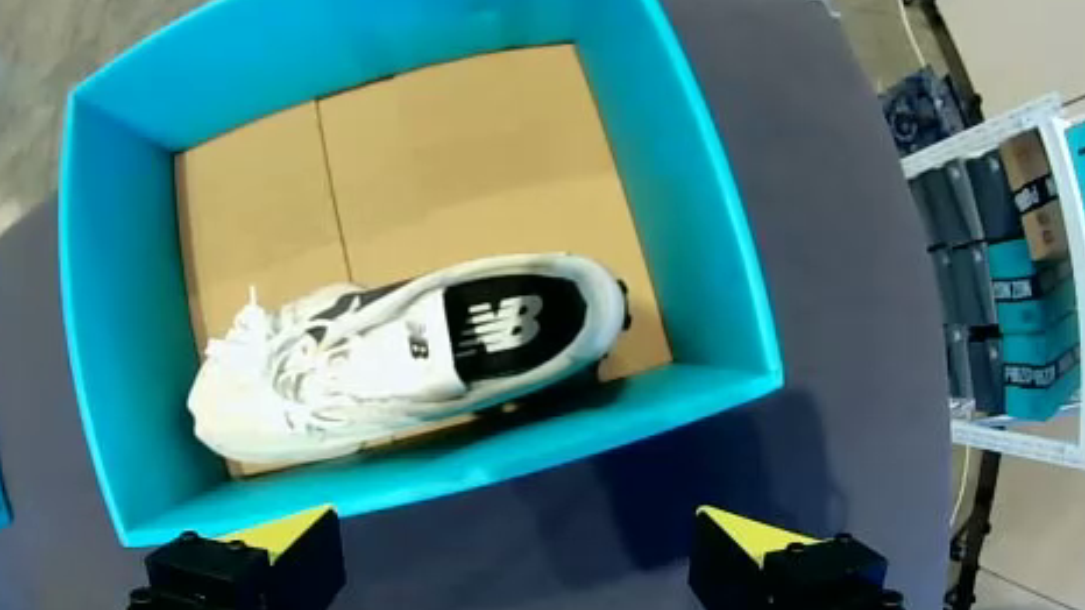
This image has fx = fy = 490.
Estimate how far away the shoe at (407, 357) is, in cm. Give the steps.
Real span ~ 7.2 cm
Opposite edges: (397, 284), (418, 424)
Span in the image = sqrt((418 - 397)**2 + (424 - 284)**2) = 142 px
Distance = focal length * real span / span in the image = 490 * 7.2 / 142 = 24.8 cm
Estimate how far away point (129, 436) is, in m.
0.228
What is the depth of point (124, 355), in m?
0.241
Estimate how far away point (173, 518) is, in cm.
22.5
